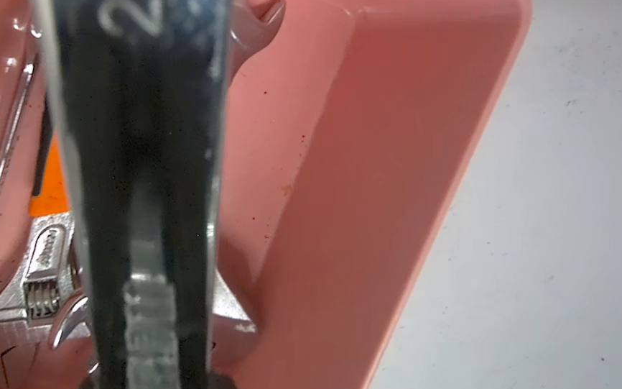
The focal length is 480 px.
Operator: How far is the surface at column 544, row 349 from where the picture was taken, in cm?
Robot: The camera is 34.6 centimetres from the surface at column 544, row 349.
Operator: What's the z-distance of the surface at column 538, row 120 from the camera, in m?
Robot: Maybe 0.294 metres.
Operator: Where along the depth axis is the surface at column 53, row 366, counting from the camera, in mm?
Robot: Maybe 213 millimetres.
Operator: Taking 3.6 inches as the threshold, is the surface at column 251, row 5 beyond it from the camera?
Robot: Yes.
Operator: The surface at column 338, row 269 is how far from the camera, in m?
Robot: Maybe 0.217 metres.
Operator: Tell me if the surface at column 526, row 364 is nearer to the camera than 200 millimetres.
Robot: No.
